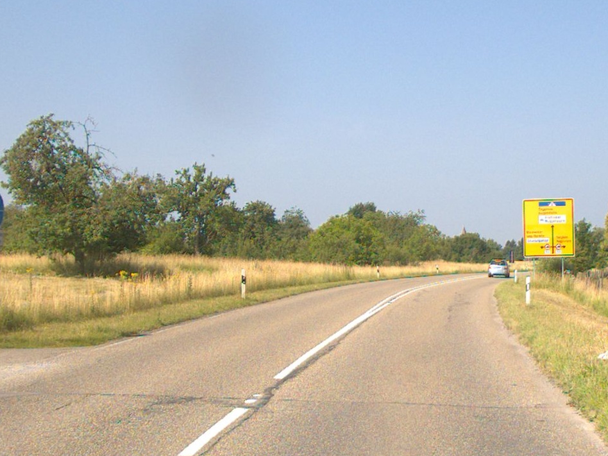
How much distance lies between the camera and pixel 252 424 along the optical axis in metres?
9.93

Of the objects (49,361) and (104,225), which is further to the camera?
(104,225)

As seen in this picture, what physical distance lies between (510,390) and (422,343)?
7108 millimetres

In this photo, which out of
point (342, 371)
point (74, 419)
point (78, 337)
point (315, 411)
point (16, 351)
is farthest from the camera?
point (78, 337)

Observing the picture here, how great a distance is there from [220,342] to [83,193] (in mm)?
34464

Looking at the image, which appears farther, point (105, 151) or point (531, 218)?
point (531, 218)

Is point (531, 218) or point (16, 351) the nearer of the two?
point (16, 351)

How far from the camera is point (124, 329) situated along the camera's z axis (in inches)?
831

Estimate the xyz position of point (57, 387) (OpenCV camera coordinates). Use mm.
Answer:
(-2956, 1836, 12717)

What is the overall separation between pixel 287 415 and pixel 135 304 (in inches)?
714

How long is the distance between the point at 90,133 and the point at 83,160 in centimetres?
133

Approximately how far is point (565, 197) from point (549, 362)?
4935 cm

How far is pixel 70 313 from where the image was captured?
2336 cm

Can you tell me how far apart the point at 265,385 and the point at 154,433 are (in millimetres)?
3856

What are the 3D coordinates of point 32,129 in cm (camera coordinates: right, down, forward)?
(-1267, -436, 5013)

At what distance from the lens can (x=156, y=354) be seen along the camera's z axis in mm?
17164

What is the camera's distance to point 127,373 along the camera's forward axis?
14.3 meters

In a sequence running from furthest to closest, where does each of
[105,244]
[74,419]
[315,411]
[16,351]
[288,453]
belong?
[105,244], [16,351], [315,411], [74,419], [288,453]

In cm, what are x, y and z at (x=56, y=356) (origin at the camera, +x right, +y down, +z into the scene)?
(-386, 193, 1659)

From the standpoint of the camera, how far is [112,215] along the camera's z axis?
157 feet

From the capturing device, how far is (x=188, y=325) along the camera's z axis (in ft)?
79.1

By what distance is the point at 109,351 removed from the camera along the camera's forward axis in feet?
57.6

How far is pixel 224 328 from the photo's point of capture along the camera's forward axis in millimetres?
23152
